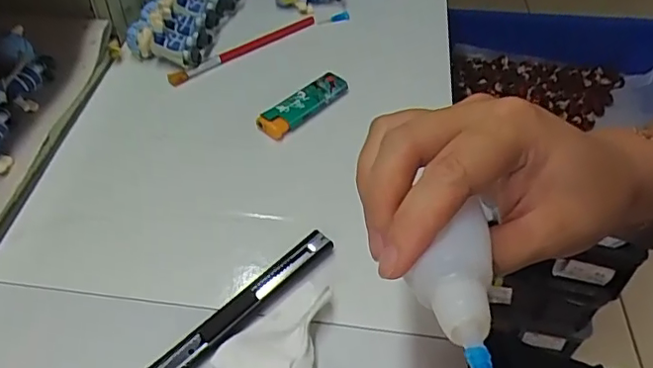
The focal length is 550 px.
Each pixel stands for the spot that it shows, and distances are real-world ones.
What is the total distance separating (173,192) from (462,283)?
233mm

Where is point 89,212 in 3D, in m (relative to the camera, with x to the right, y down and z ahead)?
(-0.146, 0.017, 0.339)

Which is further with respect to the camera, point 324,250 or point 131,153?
point 131,153

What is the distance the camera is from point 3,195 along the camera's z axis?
0.333m

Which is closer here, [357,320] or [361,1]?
[357,320]

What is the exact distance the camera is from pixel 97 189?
1.128ft

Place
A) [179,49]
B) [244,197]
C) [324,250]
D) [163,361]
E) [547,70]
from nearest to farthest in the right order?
[163,361] → [324,250] → [244,197] → [179,49] → [547,70]

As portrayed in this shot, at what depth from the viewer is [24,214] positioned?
12.89 inches

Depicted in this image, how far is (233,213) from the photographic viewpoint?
35.1 cm

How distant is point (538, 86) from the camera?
1106 mm

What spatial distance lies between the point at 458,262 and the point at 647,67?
1.121m

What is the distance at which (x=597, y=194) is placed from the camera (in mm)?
201

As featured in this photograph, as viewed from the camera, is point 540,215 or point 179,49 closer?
point 540,215

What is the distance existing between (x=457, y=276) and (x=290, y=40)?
35.5 centimetres

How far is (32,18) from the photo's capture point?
41.8 cm

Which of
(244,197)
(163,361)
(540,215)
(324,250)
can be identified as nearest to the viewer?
(540,215)

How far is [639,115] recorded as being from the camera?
3.506ft

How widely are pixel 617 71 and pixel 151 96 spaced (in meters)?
1.008

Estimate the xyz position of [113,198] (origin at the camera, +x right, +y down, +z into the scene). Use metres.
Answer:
(-0.134, 0.009, 0.345)

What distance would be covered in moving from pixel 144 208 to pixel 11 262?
0.260ft

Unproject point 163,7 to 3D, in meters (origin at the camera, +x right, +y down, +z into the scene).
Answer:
(-0.129, -0.140, 0.436)

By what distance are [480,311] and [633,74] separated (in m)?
1.129

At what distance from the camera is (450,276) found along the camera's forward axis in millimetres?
172
